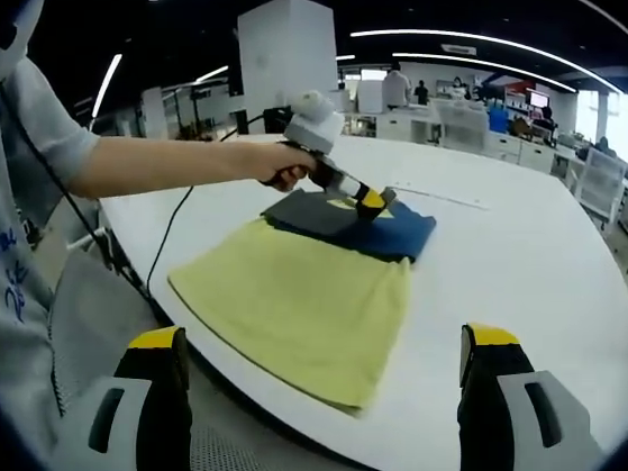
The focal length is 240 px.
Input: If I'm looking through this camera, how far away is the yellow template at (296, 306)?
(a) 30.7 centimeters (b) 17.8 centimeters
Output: (a) 30.7 centimeters
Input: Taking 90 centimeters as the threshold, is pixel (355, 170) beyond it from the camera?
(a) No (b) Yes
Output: (a) No
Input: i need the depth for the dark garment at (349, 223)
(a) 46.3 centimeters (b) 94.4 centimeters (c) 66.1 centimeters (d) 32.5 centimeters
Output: (a) 46.3 centimeters
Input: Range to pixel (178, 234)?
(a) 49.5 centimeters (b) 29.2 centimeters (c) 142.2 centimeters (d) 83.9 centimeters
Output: (a) 49.5 centimeters
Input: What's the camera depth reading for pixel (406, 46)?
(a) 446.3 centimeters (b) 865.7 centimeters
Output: (a) 446.3 centimeters
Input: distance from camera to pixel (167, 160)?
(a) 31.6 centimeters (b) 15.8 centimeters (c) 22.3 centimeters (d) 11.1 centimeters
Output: (c) 22.3 centimeters
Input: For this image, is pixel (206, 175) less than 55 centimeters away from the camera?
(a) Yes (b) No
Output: (a) Yes
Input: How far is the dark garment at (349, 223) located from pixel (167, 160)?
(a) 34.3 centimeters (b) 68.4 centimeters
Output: (a) 34.3 centimeters
